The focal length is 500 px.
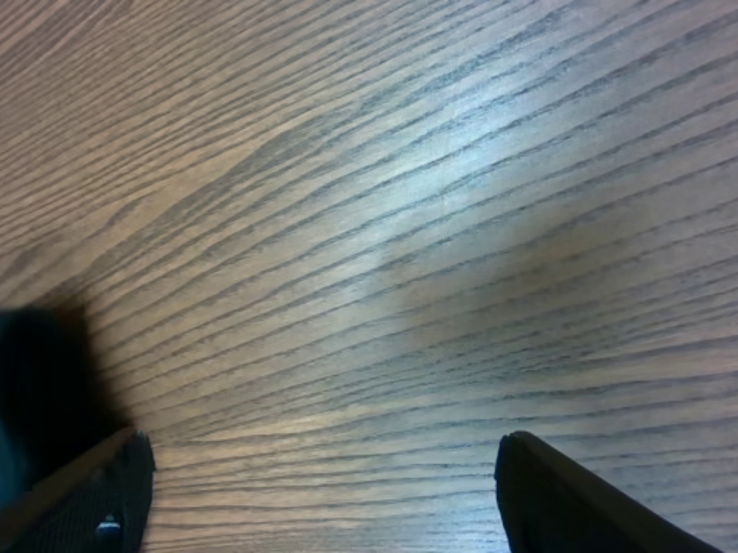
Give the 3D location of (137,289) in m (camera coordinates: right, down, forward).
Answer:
(-0.114, 0.006, 0.235)

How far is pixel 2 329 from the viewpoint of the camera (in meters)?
0.21

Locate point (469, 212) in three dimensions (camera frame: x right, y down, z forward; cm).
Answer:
(3.7, -2.4, 19.1)

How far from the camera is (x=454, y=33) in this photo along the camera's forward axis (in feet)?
0.60

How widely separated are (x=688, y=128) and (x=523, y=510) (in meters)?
0.14

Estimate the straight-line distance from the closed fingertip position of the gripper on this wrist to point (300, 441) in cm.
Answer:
13.9

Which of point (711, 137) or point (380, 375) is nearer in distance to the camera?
point (711, 137)

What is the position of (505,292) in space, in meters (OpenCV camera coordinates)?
(0.051, 0.006, 0.193)

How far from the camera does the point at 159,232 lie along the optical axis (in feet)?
0.74

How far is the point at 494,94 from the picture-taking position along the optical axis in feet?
0.60

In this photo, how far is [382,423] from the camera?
21.4 centimetres

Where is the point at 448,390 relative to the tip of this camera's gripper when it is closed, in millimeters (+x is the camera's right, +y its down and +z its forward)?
(40, 12, 110)

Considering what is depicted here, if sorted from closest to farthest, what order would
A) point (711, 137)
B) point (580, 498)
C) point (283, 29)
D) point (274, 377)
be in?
point (580, 498) → point (711, 137) → point (283, 29) → point (274, 377)

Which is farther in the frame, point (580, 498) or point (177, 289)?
point (177, 289)

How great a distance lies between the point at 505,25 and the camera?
17.8cm

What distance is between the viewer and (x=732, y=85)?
0.17 m

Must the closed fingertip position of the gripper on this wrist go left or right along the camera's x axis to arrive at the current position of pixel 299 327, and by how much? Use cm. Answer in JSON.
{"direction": "left", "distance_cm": 2.2}

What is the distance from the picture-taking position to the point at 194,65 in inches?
8.24

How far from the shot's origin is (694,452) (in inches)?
7.31

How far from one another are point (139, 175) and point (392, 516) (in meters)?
0.19

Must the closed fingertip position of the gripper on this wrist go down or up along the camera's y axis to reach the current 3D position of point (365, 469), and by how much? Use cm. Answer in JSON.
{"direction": "down", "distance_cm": 5.0}

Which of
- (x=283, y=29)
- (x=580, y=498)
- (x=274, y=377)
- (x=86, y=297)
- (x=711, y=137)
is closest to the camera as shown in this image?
(x=580, y=498)

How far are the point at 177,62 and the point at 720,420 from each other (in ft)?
0.82

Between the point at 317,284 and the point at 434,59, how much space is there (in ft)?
0.32

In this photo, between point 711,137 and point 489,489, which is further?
point 489,489

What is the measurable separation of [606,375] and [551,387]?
0.76 inches

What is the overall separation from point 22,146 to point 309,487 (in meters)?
0.22
